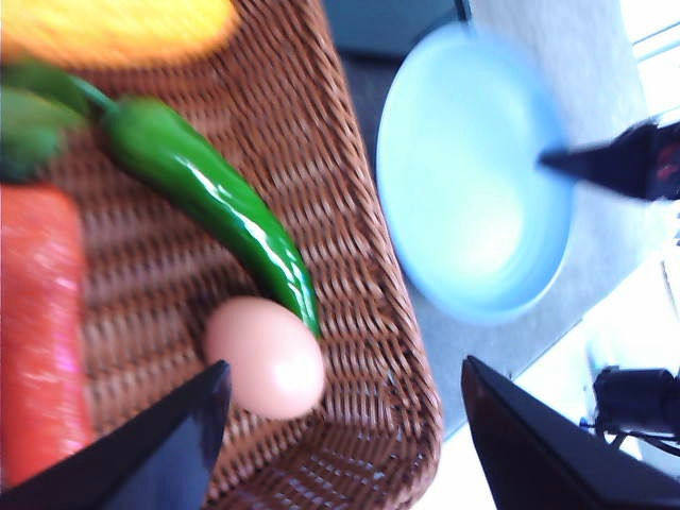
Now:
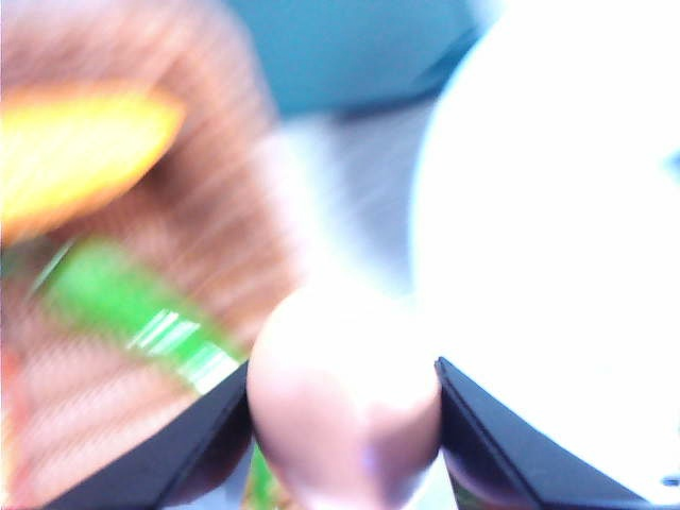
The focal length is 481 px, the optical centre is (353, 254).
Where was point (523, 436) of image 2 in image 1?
on the gripper
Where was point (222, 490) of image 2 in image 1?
on the gripper
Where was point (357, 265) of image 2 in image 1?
hidden
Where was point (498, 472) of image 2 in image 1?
on the gripper
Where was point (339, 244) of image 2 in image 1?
hidden
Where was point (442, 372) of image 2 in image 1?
on the gripper
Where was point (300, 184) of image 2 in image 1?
hidden
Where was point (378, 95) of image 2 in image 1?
[397, 45]
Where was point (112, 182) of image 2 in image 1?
[194, 40]
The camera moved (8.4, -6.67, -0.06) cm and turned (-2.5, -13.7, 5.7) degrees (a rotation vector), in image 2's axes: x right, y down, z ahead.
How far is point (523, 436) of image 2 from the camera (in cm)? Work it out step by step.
In image 1: it moves with the camera, so can't triangulate
Depth ≈ 8.6 cm
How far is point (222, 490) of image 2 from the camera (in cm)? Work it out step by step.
In image 1: it moves with the camera, so can't triangulate
Depth ≈ 8.9 cm
